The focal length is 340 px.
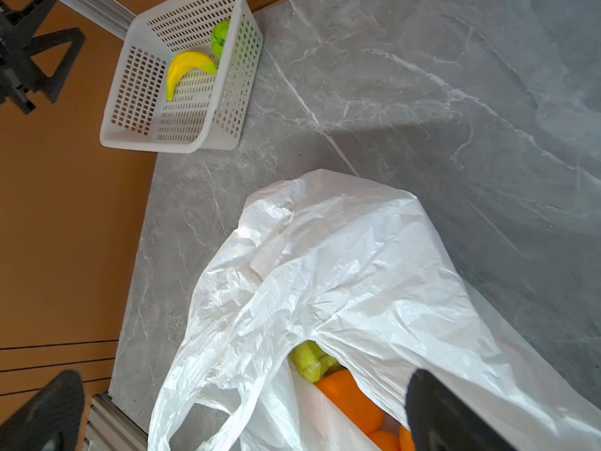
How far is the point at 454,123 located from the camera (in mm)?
379

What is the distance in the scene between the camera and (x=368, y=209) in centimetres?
26.8

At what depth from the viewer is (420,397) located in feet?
0.32

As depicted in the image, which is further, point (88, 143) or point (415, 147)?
point (88, 143)

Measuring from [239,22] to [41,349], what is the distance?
2.077 feet

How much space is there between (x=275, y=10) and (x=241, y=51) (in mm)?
126

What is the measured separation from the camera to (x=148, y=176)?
2.381 ft

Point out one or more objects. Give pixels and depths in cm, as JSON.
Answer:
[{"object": "yellow-green fruit", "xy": [310, 361], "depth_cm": 33.3}]

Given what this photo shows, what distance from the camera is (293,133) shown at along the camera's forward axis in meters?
0.49

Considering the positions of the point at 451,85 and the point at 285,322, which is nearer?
the point at 285,322

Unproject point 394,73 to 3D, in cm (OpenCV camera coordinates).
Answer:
(11.0, -17.5, 42.2)

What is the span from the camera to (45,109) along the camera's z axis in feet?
1.75

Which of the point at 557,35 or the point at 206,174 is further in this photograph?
the point at 206,174

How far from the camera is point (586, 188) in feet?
1.05

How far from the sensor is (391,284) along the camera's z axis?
255 millimetres

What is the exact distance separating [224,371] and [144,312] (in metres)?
0.44

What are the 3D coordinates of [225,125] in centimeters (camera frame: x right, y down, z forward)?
(-11.6, -14.2, 48.8)

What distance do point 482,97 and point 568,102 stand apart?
0.07 m
